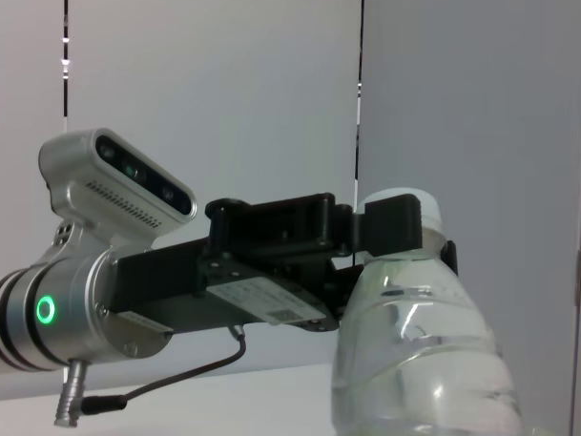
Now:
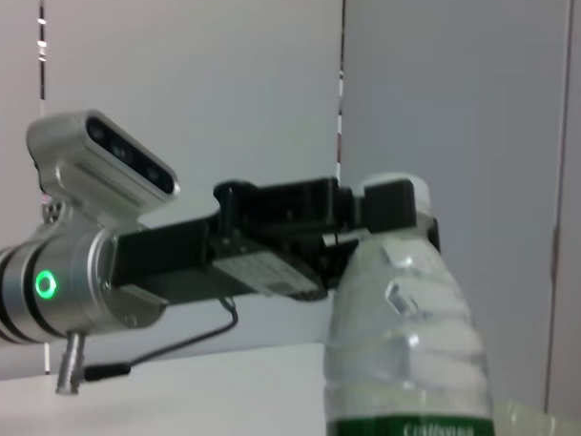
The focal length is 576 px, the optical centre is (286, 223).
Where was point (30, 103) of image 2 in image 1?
[53, 121]
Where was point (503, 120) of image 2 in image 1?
[525, 140]
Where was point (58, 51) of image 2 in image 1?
[81, 67]
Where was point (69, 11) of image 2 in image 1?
[91, 30]
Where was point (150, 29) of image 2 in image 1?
[171, 46]
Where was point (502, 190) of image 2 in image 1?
[524, 210]
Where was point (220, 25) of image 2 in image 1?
[240, 42]
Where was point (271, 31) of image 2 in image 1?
[290, 48]
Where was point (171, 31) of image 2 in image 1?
[191, 49]
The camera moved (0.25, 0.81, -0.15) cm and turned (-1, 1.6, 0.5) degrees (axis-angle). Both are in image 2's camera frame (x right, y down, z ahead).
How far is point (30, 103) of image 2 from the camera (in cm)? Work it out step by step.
In image 1: (53, 121)
Lens distortion: small
Corrected for the turn = (53, 121) rotated by (1, -1.6, -0.5) degrees = (32, 111)
Shift in y = 111 - 103 = 8 px, too small to triangulate
Estimated depth: about 69.6 cm
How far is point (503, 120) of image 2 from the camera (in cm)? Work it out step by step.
In image 1: (525, 140)
Lens distortion: small
Corrected for the turn = (525, 140) rotated by (1, -1.6, -0.5) degrees = (506, 129)
Shift in y = 129 - 120 = 9 px, too small to triangulate
Estimated depth: about 56.9 cm
